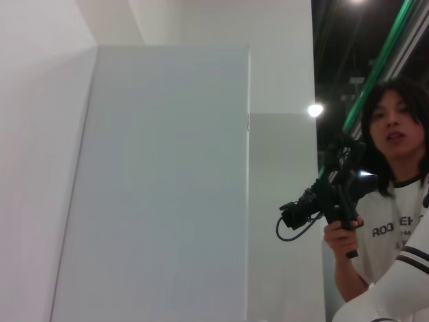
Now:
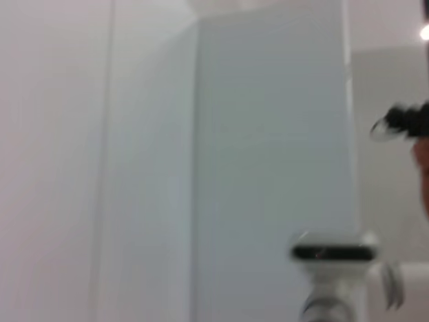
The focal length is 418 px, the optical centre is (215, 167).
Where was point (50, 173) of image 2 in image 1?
out of view
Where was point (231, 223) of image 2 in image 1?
[110, 271]
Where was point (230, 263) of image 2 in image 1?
[103, 320]
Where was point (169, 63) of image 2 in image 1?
[58, 80]
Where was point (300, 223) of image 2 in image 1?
[190, 274]
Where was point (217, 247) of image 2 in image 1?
[90, 300]
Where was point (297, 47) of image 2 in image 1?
[201, 88]
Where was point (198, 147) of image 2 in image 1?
[81, 181]
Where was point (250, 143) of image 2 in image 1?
[143, 181]
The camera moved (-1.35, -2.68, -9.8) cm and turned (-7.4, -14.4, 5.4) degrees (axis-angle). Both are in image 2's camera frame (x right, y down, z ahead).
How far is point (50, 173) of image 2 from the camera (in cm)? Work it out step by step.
Same point in image 1: out of view, so can't triangulate
Depth ≈ 61.8 cm
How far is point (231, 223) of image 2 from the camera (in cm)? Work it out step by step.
Same point in image 1: (110, 271)
Lens distortion: small
Without the rotation = (110, 271) rotated by (7.4, 14.4, -5.4) degrees = (226, 217)
Parallax in y = 217 - 223 = -6 px, too small to triangulate
Depth ≈ 100.5 cm
